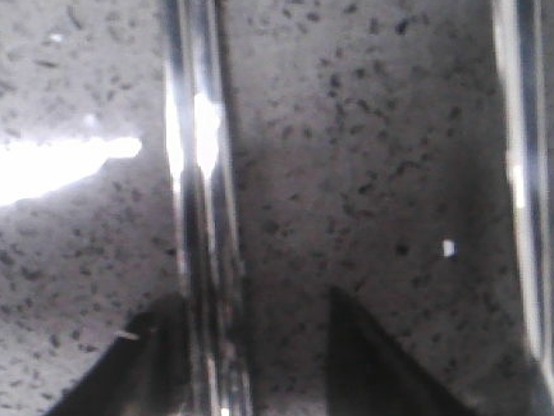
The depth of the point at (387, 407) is 8.3cm.
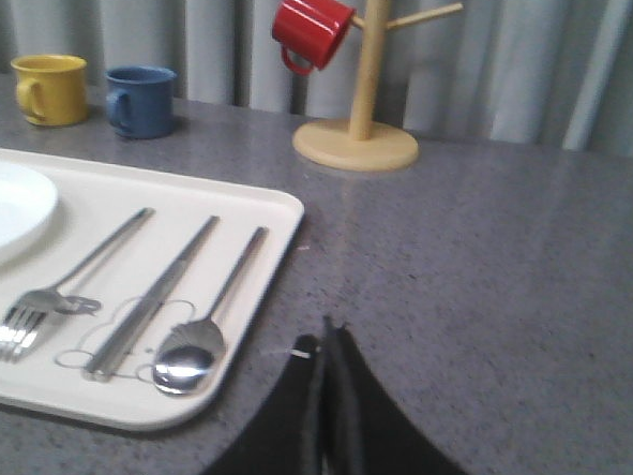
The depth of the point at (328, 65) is 69.9cm.
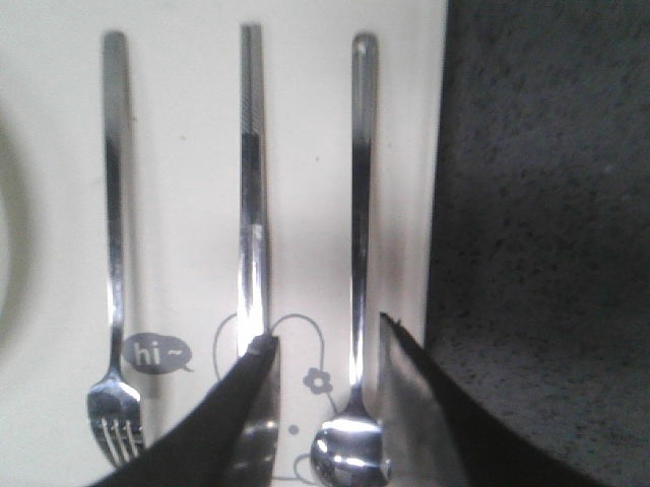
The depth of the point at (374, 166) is 19.4cm.
